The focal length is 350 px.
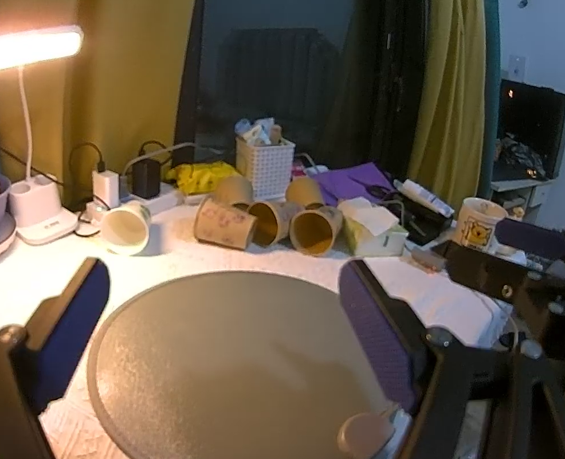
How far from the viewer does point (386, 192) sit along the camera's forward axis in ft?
2.454

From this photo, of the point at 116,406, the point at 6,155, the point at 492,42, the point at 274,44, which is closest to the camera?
the point at 116,406

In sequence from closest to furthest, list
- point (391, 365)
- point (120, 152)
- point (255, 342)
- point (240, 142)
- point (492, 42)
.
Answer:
point (391, 365), point (255, 342), point (120, 152), point (240, 142), point (492, 42)

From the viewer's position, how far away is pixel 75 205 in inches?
21.23

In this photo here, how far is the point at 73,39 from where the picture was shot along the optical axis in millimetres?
317

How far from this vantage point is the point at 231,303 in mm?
416

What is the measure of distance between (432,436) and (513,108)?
2.058m

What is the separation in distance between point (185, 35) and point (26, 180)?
1.238ft

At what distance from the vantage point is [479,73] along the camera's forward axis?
3.435ft

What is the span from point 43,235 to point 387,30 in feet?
3.963

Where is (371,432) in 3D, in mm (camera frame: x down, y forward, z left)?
(175, 258, -82)

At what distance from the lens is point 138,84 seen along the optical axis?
20.84 inches

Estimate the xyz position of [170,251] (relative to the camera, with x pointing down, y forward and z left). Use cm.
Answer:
(3.5, 50.5, 16.5)

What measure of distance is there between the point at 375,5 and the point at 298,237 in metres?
1.022

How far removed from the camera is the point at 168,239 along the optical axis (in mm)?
534

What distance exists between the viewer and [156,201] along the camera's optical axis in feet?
1.979

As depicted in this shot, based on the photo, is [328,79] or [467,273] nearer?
[467,273]

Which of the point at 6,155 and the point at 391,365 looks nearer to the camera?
the point at 391,365

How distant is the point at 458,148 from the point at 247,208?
94.1cm

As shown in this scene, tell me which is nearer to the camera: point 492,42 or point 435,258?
point 435,258

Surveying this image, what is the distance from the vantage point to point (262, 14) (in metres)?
0.769

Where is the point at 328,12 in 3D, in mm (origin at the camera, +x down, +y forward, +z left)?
(-698, 993, -180)

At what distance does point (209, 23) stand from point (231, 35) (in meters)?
0.076
